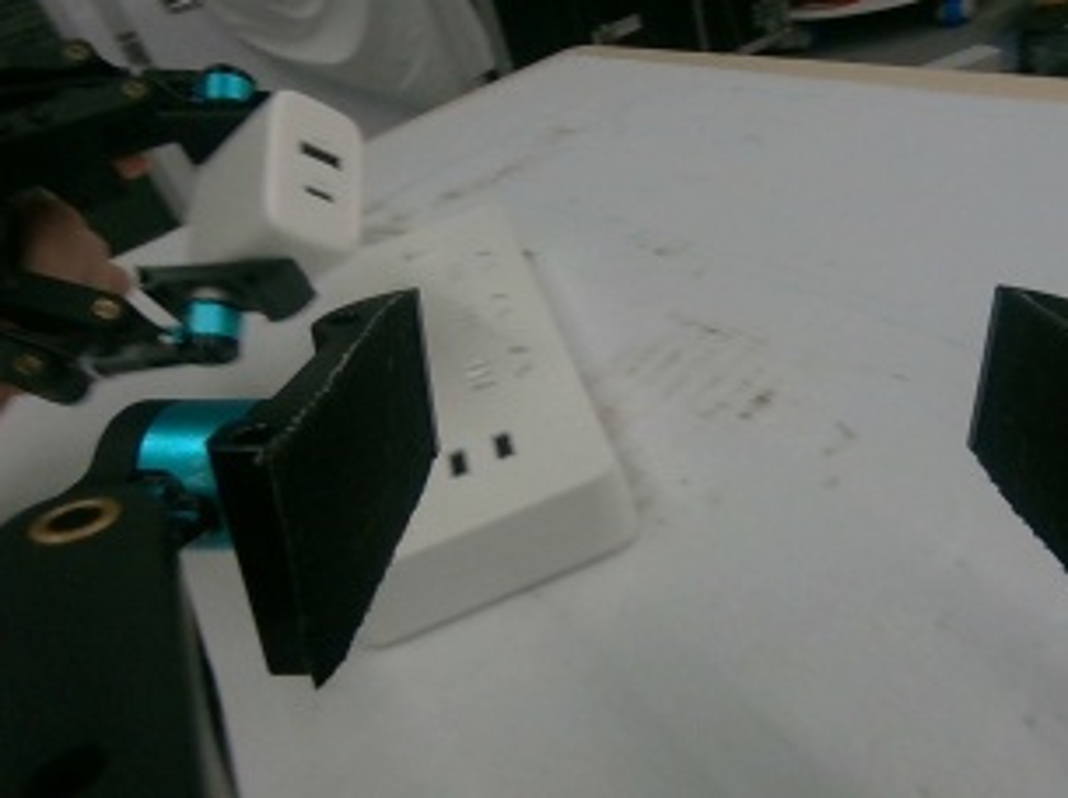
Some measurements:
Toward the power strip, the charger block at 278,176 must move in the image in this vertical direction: down.
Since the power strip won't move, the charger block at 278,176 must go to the right in the image to meet it.
